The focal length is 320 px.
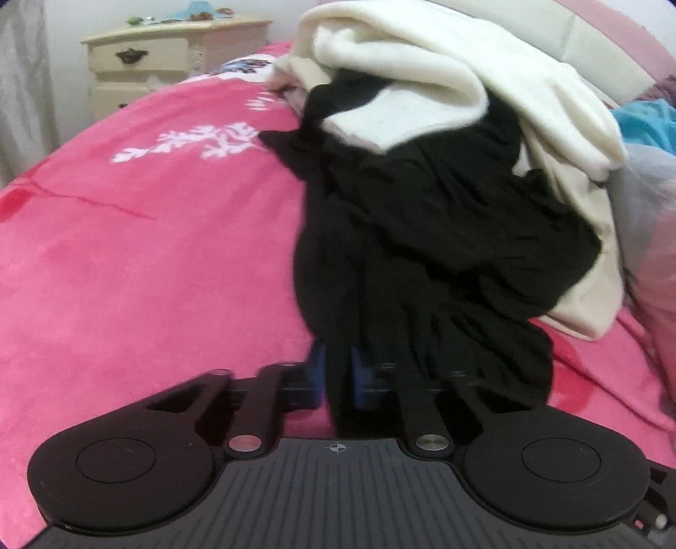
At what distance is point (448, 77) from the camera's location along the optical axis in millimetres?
200

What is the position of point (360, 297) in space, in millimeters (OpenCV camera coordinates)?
(11, 10, 166)

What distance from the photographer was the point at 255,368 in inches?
5.70

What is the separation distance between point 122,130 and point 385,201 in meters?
0.286

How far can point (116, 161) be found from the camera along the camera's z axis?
21.5 centimetres

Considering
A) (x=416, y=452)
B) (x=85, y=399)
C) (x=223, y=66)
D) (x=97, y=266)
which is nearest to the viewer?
(x=416, y=452)

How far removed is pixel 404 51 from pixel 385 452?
0.286m

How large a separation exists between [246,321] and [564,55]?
3.425ft

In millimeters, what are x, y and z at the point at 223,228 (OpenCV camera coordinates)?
(-75, -32, 194)

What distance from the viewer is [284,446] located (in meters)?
0.064

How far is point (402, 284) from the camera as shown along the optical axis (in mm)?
168

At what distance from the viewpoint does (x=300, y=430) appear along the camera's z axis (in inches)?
4.97

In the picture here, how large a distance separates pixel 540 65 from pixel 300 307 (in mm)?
345

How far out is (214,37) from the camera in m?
0.590

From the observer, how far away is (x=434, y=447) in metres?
0.061

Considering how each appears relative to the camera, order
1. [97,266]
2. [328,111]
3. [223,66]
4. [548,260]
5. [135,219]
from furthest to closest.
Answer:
[223,66] → [328,111] → [548,260] → [135,219] → [97,266]

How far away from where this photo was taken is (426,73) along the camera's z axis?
0.684 feet

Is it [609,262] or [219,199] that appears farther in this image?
[609,262]

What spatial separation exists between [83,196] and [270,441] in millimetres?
240

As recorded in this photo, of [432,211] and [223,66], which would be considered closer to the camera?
[432,211]

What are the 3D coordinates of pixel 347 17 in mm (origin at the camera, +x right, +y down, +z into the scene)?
(9, -283, 259)

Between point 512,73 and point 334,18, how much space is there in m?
0.203
